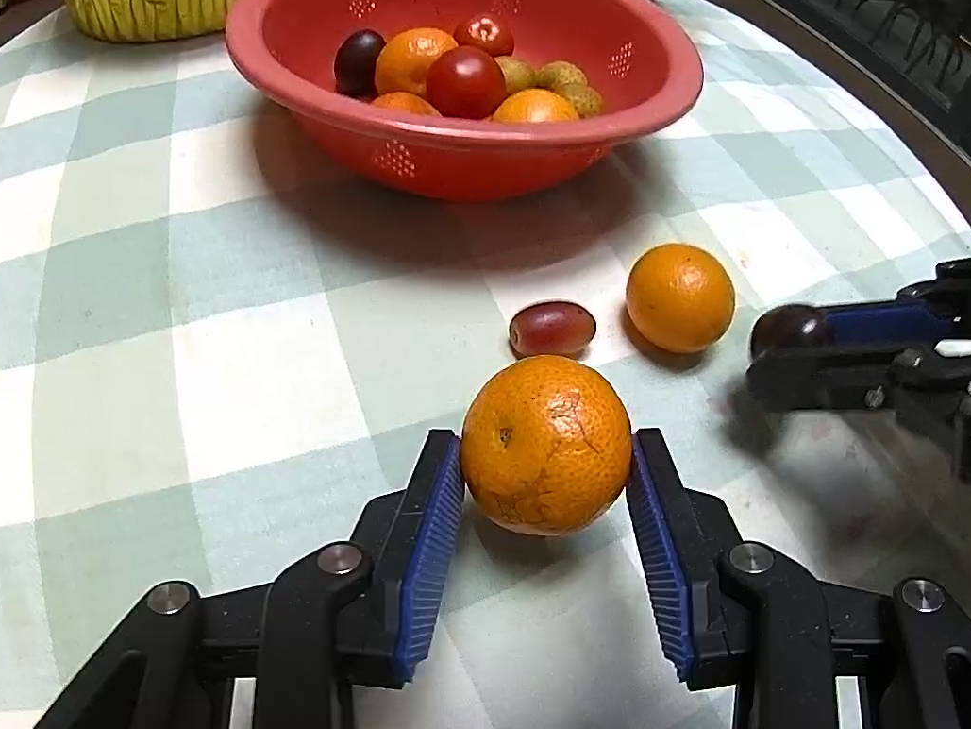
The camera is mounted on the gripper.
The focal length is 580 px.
Going from the red colander at [290, 20] to the orange at [547, 446], what are the camera-frame left/right, up/down and forward/back distances?
112 millimetres to the right; 150 millimetres down; 111 millimetres back
To bring the red colander to the small oblong red fruit at [558, 327], should the robot move it toward the left or the right side of the image?
Right
Would you say the orange at [547, 446] is wider than 18 millimetres? Reply YES or NO.
YES
Image question: is the small oblong red fruit at [558, 327] up or down from the red colander?
Down
